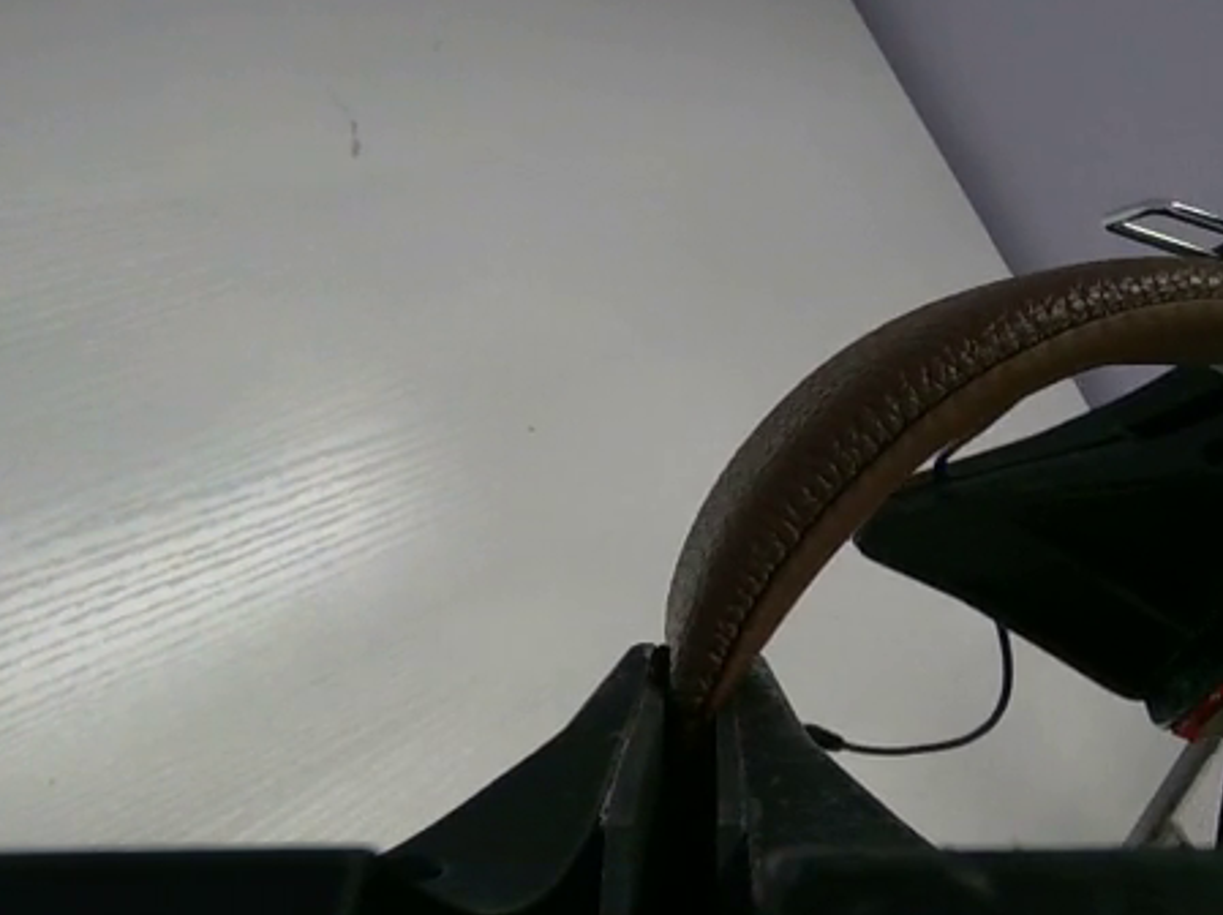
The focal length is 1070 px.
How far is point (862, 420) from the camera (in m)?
0.123
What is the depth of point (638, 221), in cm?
55.1
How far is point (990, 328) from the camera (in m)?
0.124
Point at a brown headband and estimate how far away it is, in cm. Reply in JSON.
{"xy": [913, 388], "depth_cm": 12.3}
